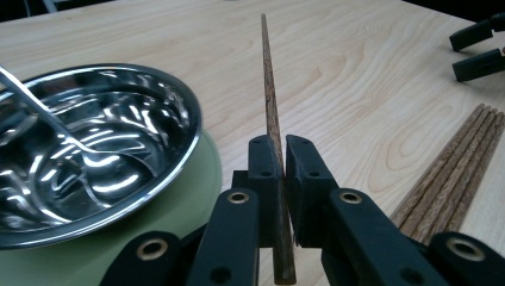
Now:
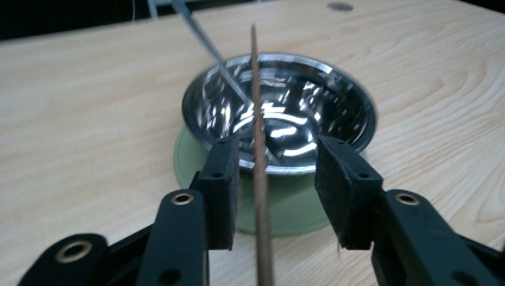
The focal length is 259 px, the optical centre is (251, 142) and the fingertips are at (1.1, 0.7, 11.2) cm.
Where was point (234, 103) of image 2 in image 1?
[45, 143]
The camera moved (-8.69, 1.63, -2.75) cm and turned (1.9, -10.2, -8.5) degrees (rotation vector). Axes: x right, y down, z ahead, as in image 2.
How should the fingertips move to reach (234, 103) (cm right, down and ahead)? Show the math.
Match in image 1: (45, 143)
Lens distortion: small
With the camera's turn undone = (45, 143) rotated by (-1.9, 10.2, 8.5) degrees = (113, 127)
Parallax in x = 113 - 234 = -121 px
Pixels from centre = 113 - 251 = -138 px
Depth = (focal length × move right - pixels from centre × move ahead) / parallax = (259 × (-8.69) - (-138) × (-2.75)) / (-121) = (-2250.71 - 379.5) / (-121) = -2630.21 / (-121) = 21.7 cm
Right of the camera = (x - centre x) × depth / focal length = (234 - 251) × 21.7 / 259 = -1.4 cm
Down from the camera = (y - centre y) × depth / focal length = (103 - 142) × 21.7 / 259 = -3.3 cm
Offset = (right, down, depth) - fingertips = (-1.4, -3.3, 21.7) - (1.1, 0.7, 11.2) = (-2.5, -4.0, 10.5) cm
Between the fingers? no
